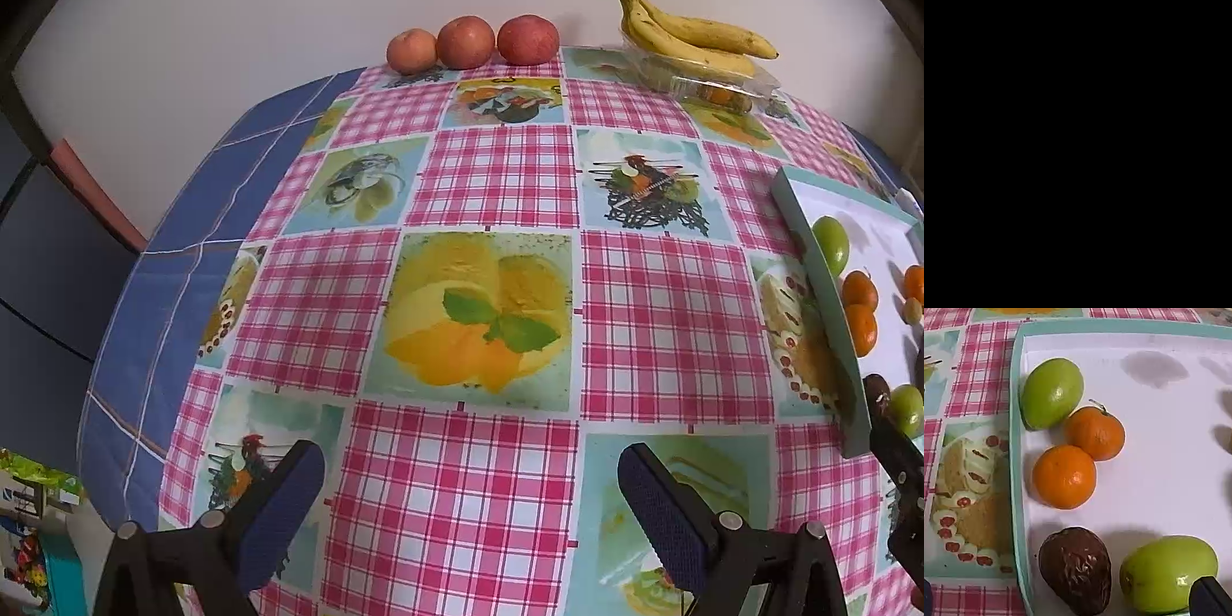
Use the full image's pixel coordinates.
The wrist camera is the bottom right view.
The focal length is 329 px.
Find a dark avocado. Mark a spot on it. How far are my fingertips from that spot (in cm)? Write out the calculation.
Where the fingertips would meet: at (1061, 578), depth ≈ 12.9 cm
Dark avocado: at (1075, 569), depth ≈ 14.8 cm
Ahead = object depth - fingertip depth = 14.8 - 12.9 = 1.9 cm
Right of the fingertips ≈ 0.7 cm
Down from the fingertips ≈ 0.1 cm
Distance = √(ahead² + right² + down²) = √(1.9² + 0.7² + 0.1²) = 2.0 cm
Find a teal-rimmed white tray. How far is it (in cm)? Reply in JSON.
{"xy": [1017, 462], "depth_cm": 18.8}
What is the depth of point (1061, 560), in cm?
15.1
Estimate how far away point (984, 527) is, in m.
0.19
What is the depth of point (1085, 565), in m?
0.15
